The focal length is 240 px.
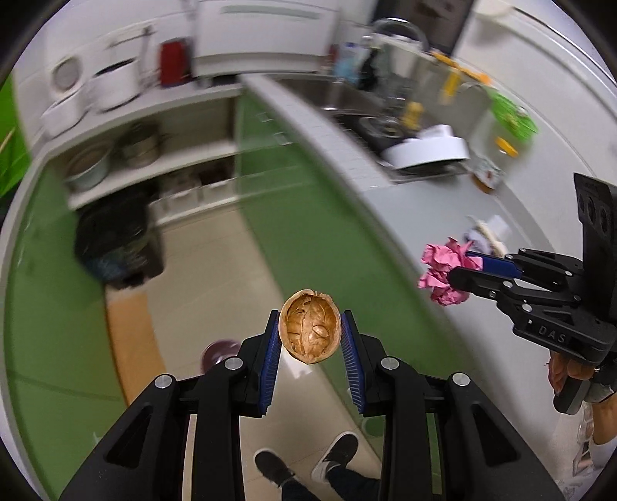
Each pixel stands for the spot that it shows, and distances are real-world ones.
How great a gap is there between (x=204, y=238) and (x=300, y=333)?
1.295m

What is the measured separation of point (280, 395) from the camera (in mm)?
908

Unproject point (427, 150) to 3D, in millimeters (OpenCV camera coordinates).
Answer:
(246, -234, 422)

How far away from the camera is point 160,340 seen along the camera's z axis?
904 millimetres

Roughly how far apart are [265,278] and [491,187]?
3.500 ft

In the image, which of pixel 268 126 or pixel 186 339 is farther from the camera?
pixel 186 339

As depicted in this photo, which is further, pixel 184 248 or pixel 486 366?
pixel 184 248

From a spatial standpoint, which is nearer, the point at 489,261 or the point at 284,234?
the point at 489,261

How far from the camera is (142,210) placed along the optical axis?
32.62 inches

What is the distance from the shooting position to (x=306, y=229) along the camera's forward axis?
65.9cm

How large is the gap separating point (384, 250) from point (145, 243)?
0.974 metres

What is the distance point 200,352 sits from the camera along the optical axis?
931mm

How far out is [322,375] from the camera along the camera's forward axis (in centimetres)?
99.1

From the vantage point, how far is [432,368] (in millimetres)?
366

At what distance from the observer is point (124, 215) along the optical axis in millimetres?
791

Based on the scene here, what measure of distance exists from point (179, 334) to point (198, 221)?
0.685 metres

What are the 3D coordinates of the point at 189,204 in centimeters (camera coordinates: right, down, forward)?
(-68.7, -31.3, 118.1)
